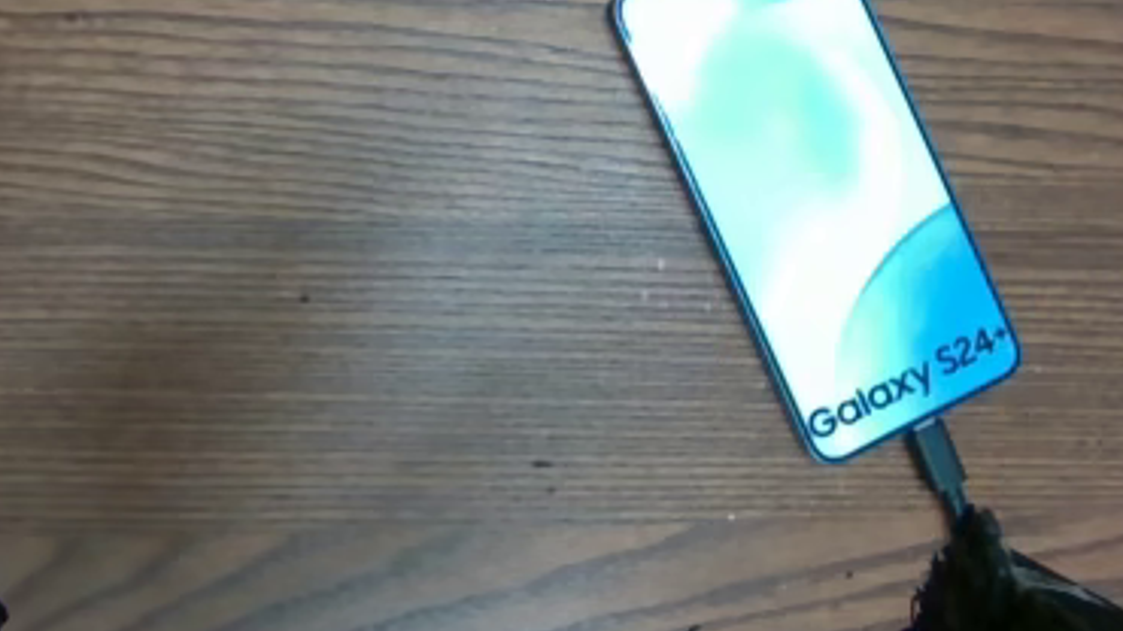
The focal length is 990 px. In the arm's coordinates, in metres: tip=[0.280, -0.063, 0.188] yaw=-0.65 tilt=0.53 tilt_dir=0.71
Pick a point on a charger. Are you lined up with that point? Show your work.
Charger: at (942, 459)
Spot straight below the gripper: (387, 388)
Error right in the image: about 0.173 m
Error up in the image: about -0.022 m
Image right, in the arm's axes = (cos(yaw), sin(yaw)) = (cos(-0.65), sin(-0.65)) = (0.796, -0.605)
Image up, in the arm's axes = (-sin(yaw), cos(yaw)) = (0.605, 0.796)
Move = error right * image right + error up * image up = 0.173 * (0.796, -0.605) + (-0.022) * (0.605, 0.796) = (0.124, -0.122) m
Goal = tip + move = (0.280, -0.063) + (0.124, -0.122) = (0.404, -0.185) m
Distance to move = sqrt(0.124^2 + (-0.122)^2) = 0.174 m
Lined up (within 0.02 m)? 0.174 >= 0.02, so no
